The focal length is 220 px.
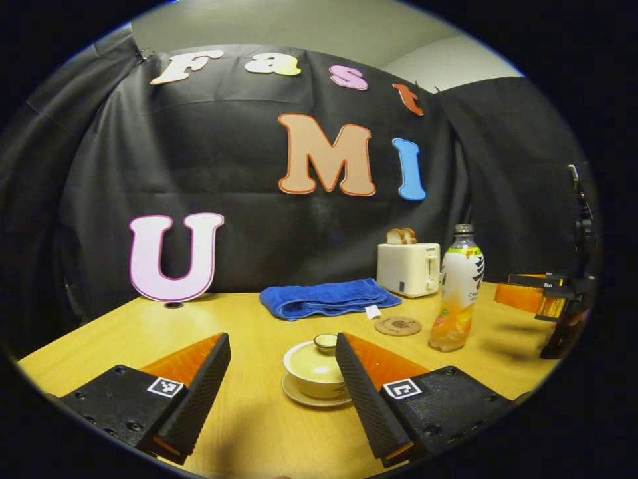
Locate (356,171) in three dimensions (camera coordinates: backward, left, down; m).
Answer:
(-0.664, -0.129, -0.250)

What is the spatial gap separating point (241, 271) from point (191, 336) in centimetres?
32.6

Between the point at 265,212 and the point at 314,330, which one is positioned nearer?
the point at 314,330

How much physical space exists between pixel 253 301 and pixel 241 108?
2.210 feet

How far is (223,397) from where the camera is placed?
144mm

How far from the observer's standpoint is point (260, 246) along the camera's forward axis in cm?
60.0

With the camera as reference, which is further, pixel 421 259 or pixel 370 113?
pixel 370 113

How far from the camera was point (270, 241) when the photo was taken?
0.606 meters

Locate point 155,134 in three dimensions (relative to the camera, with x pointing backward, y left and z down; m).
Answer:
(-0.445, 0.498, -0.388)

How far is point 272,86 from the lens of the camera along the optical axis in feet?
1.841

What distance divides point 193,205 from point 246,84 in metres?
0.532

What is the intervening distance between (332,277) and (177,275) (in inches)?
18.97

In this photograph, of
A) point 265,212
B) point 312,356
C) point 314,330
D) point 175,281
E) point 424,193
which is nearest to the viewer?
point 312,356

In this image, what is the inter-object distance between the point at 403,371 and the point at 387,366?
0.010 meters

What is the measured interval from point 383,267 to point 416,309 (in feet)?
0.762

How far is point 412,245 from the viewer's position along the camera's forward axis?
52.0 centimetres

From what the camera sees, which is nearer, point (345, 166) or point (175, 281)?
point (175, 281)

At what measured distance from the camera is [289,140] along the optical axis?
0.586 m

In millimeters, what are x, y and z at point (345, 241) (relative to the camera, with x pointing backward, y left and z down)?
(-683, -88, 6)

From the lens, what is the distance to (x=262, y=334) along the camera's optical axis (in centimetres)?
32.6

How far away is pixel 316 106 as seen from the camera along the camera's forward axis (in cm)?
61.7

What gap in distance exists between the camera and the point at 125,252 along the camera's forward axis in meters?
0.413

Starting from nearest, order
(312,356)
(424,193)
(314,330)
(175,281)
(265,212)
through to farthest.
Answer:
(312,356) → (314,330) → (175,281) → (265,212) → (424,193)
